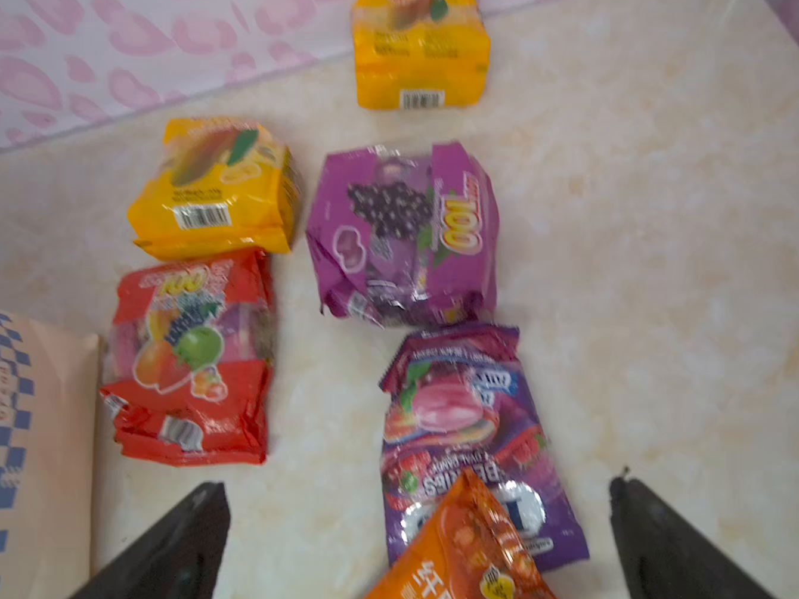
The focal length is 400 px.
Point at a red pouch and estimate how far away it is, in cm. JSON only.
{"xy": [186, 375], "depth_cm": 32.3}
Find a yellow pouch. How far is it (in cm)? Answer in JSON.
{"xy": [218, 201], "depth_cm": 35.7}
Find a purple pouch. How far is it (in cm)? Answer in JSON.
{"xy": [405, 213], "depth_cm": 31.9}
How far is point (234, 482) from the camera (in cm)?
33.4
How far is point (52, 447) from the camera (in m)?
0.300
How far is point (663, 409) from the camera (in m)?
0.296
